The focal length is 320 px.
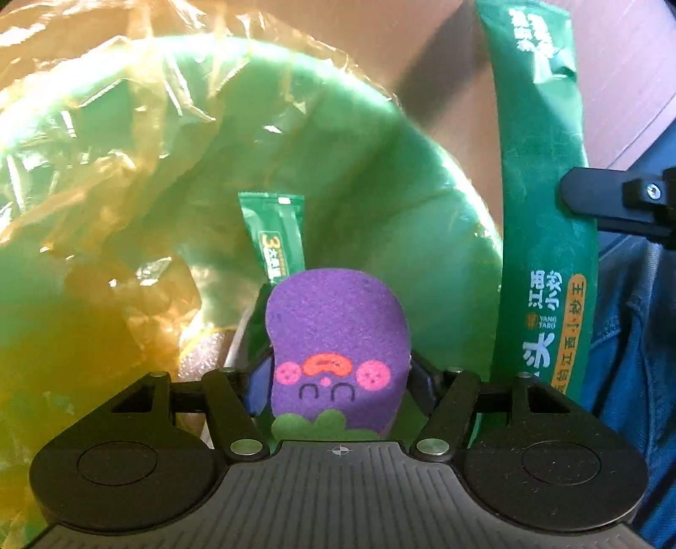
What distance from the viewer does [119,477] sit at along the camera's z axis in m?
0.041

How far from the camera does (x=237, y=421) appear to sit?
0.069 m

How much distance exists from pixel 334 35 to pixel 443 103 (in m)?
0.094

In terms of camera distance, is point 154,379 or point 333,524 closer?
point 333,524

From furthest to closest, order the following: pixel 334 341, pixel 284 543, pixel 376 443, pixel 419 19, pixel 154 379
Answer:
pixel 419 19 > pixel 334 341 > pixel 154 379 > pixel 376 443 > pixel 284 543

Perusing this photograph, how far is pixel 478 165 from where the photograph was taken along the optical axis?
0.234m

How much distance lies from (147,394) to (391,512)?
0.076 meters

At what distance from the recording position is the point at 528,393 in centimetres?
7.9

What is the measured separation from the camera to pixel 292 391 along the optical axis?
0.105 metres

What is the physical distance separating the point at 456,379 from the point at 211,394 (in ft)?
0.244

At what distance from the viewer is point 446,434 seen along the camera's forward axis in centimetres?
6.4

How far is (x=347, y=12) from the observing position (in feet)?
0.478

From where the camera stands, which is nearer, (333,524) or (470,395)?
(333,524)

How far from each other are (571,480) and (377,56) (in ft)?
0.749

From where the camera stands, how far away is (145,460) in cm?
4.8

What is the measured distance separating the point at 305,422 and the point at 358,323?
0.041m

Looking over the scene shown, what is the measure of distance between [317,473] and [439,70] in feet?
0.788

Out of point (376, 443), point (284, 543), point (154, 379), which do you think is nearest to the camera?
point (284, 543)

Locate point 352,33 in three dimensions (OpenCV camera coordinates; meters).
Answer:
(0.008, -0.156, 0.155)

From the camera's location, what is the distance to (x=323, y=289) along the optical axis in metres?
0.117

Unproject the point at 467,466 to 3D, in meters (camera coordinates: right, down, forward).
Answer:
(0.026, 0.038, 0.051)

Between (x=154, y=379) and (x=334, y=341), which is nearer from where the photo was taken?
(x=154, y=379)

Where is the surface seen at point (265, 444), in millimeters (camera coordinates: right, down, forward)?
(-16, 36, 61)
